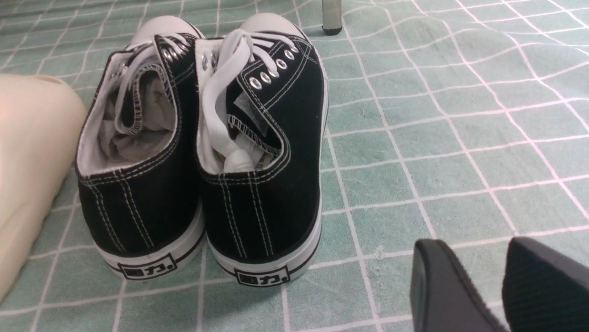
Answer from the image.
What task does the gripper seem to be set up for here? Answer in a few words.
Picking up or arranging shoes
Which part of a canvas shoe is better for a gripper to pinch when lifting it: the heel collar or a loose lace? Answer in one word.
Collar
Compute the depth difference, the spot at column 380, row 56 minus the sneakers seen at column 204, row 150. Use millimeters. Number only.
207
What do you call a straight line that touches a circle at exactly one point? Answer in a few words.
A tangent line
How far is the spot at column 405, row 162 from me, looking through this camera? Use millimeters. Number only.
319
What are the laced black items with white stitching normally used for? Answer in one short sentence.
They are worn on the feet to protect them while walking.
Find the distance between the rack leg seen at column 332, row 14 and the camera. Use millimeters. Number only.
471
